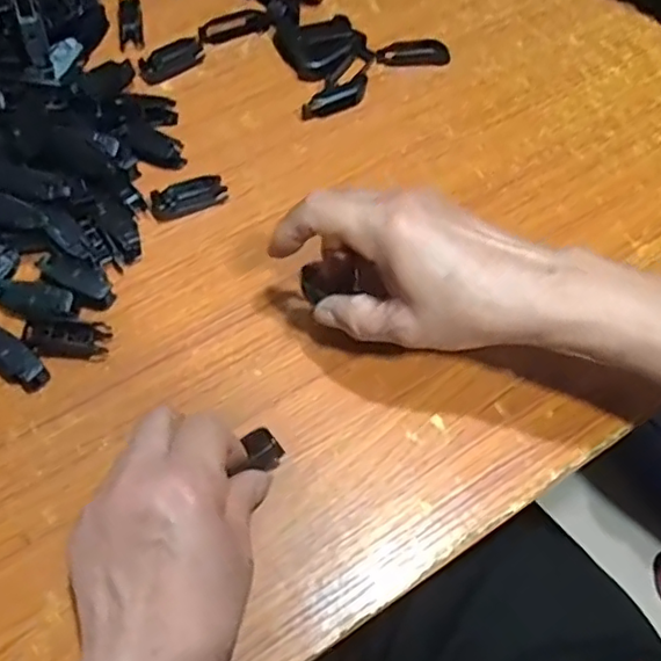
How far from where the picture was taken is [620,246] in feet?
1.471

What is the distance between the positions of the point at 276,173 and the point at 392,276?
0.581 feet

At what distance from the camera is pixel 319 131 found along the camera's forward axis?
1.587 feet

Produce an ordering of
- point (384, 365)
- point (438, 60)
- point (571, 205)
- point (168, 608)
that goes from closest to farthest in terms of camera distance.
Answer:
point (168, 608) < point (384, 365) < point (571, 205) < point (438, 60)

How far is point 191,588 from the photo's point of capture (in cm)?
26.5

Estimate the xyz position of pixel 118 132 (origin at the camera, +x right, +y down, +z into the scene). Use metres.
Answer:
(-0.143, -0.133, 0.452)

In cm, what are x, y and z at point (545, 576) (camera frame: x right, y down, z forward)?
(14.7, 16.9, 46.0)

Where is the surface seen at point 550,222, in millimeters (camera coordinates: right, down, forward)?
(146, -72, 448)

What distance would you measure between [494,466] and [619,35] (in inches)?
15.24

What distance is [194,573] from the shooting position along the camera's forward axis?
0.268 m

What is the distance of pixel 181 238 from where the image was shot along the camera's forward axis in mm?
435

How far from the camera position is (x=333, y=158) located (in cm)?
47.4

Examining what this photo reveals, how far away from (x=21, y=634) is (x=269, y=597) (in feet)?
0.395

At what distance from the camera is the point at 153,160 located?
0.458m

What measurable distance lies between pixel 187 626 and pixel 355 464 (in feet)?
0.457

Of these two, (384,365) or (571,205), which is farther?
(571,205)

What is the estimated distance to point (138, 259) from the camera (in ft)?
1.391

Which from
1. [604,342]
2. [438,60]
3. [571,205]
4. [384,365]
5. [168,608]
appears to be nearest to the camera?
[168,608]

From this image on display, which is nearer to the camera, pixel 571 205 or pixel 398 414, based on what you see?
pixel 398 414

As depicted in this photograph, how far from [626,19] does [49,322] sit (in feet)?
1.658

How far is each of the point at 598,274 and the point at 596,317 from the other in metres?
0.024

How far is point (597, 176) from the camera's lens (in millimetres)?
479

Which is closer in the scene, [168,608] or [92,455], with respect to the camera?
[168,608]
